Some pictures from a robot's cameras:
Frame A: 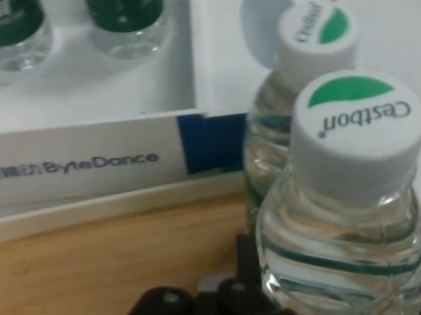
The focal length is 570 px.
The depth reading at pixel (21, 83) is 478 millimetres.
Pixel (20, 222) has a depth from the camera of 385 millimetres.
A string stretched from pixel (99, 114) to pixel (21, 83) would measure 76 millimetres.
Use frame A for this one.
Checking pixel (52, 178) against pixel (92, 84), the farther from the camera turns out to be pixel (92, 84).
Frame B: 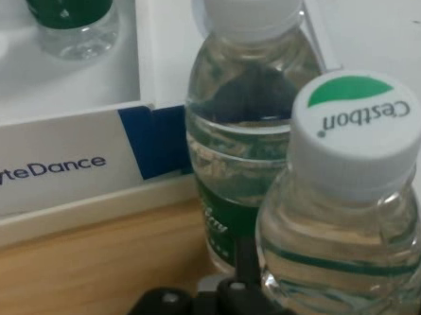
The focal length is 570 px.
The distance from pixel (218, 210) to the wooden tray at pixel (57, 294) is 131 millimetres.
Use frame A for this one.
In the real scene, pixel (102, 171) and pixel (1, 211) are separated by 83 millimetres, point to point.
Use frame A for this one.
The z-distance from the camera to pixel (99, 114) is 453 millimetres.
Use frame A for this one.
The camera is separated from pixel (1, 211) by 411 millimetres.
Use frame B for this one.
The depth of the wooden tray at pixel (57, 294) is 326 millimetres.
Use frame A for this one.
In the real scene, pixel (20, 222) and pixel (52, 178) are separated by 35 millimetres, point to point.
